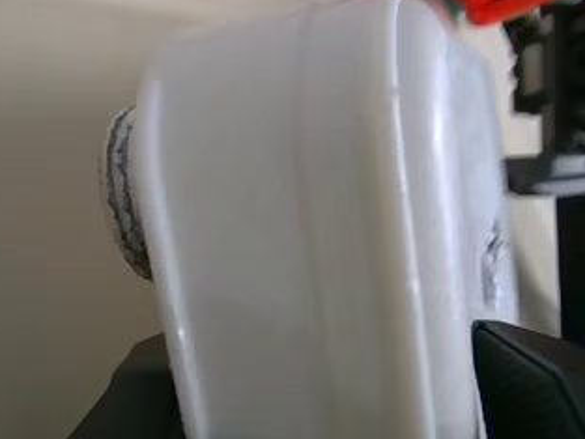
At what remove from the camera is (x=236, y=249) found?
6.8 cm

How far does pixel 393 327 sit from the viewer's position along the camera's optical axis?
0.217 feet

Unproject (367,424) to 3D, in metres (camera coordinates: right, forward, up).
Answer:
(0.007, 0.066, -0.019)

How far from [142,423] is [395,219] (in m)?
0.030

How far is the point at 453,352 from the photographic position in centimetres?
6.9

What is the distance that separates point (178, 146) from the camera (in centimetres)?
7.0

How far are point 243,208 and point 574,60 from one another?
10.07 inches

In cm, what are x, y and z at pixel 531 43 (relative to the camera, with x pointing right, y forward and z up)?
(10.0, 31.7, 7.3)

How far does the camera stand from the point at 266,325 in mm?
68

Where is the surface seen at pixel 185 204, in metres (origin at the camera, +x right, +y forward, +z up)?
(-0.010, 0.070, 0.001)

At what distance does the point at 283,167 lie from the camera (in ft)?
0.223

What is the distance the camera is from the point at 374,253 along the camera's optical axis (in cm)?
6.7

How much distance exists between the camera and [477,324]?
8.8cm

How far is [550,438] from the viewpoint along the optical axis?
71 mm

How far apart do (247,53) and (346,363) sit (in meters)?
0.031

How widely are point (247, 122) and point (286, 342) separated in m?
0.021

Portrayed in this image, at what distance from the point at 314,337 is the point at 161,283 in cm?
1.6
